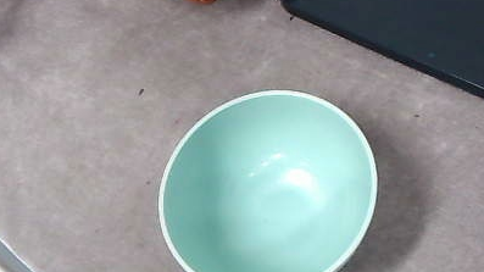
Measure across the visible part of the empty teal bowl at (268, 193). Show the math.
Physical size ≈ 11.3 cm
Edge pixels: (159, 194), (376, 194)
Size in pixels = 376 - 159 = 217 px
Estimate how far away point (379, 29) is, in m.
0.36
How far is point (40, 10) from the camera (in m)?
0.48
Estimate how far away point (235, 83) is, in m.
0.39
